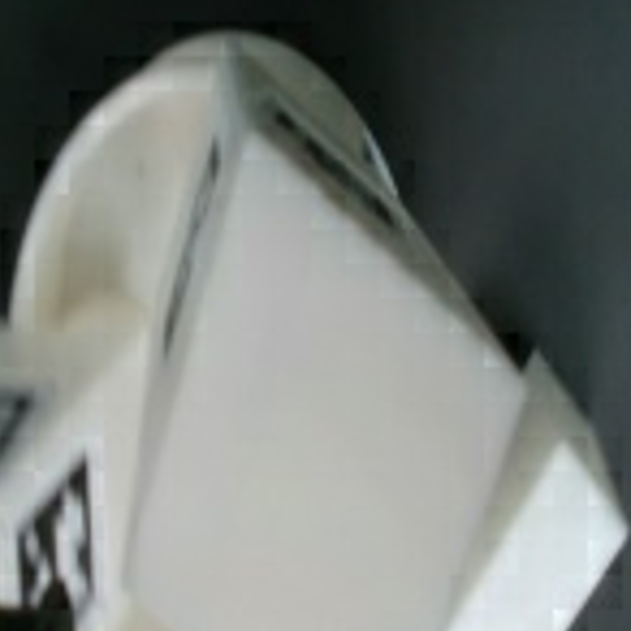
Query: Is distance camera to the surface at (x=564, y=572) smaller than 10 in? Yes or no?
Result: Yes
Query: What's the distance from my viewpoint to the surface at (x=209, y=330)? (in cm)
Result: 8 cm from the camera.
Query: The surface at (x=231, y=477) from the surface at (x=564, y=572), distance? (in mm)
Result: About 105 mm apart.
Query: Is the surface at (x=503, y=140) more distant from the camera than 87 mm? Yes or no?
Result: Yes
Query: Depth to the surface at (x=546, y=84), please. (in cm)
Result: Estimated at 17 cm.
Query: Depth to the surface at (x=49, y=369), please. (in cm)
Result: I'd say 15 cm.
